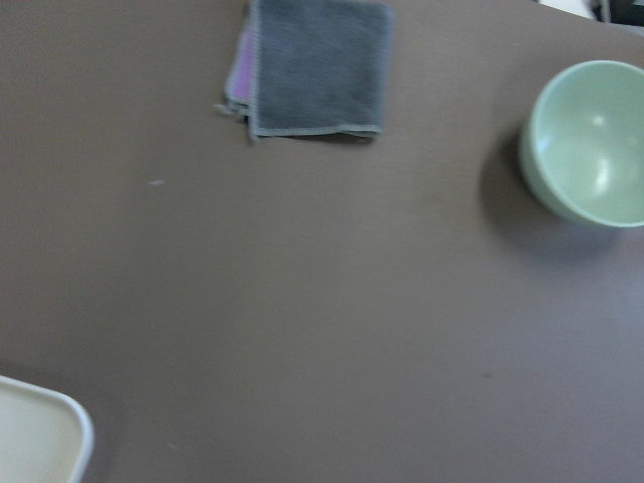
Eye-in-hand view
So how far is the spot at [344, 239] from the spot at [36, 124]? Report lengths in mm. Roughly 257mm
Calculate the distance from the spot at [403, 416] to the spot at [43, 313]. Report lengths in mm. Roughly 275mm
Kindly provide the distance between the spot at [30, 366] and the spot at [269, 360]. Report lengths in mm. Roughly 168mm
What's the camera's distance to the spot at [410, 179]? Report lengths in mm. Roughly 387mm
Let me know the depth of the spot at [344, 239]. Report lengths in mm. Roughly 371mm
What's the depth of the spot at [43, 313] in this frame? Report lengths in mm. Roughly 336mm
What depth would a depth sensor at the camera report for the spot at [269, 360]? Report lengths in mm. Roughly 347mm
